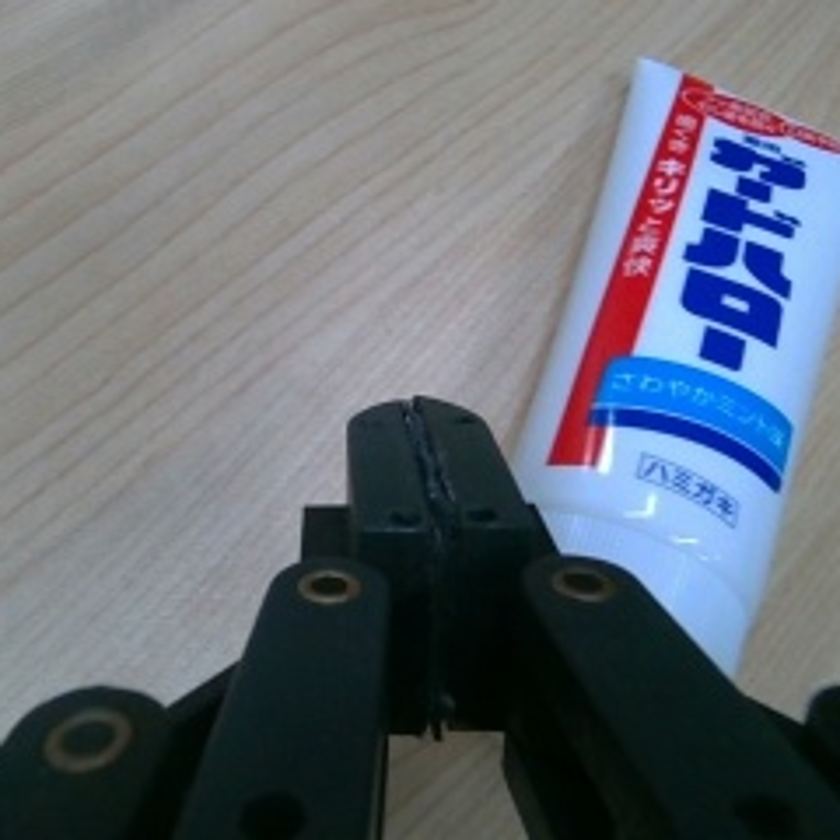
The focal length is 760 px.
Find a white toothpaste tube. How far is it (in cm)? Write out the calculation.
Position in the image: (656, 456)
Edges: (563, 327), (806, 404)
Span in pixels = sqrt((806 - 563)^2 + (404 - 327)^2) = 255 px
Actual span ≈ 4.4 cm
Depth = focal length * actual span / span in pixels = 760 * 4.4 / 255 = 13.1 cm
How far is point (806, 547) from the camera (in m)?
0.138
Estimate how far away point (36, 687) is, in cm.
12.3
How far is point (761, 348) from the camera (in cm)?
13.2
